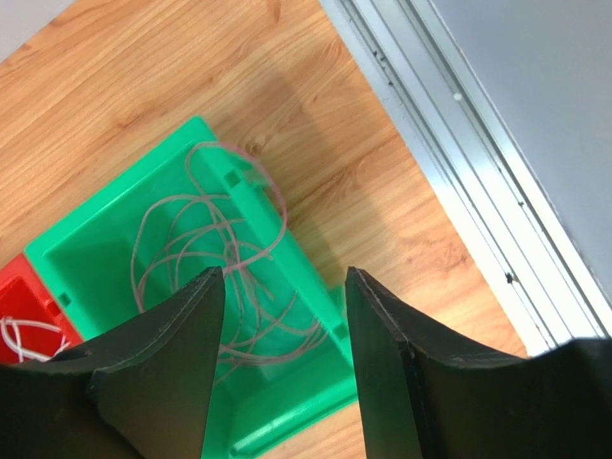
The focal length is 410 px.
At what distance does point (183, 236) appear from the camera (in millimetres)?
278

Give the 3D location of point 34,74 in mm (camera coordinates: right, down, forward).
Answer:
(-193, -110, 279)

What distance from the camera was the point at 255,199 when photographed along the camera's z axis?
19.4 centimetres

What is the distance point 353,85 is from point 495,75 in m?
0.097

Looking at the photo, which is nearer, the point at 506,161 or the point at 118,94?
the point at 118,94

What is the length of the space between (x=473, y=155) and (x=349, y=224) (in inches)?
4.12

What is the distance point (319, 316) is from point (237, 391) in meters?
0.127

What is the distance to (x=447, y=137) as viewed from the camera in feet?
0.900

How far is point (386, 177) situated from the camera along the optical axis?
0.863 feet

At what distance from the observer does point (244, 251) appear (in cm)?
27.5

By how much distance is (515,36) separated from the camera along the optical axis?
23.9 cm

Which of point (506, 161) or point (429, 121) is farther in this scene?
point (506, 161)

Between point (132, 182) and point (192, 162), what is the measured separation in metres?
0.046

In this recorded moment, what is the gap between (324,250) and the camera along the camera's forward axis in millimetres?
272

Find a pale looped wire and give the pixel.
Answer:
(198, 229)

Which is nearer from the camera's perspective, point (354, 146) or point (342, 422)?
point (354, 146)

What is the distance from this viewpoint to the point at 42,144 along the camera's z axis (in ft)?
0.935

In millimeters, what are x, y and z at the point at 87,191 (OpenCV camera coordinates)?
(-157, -27, 286)
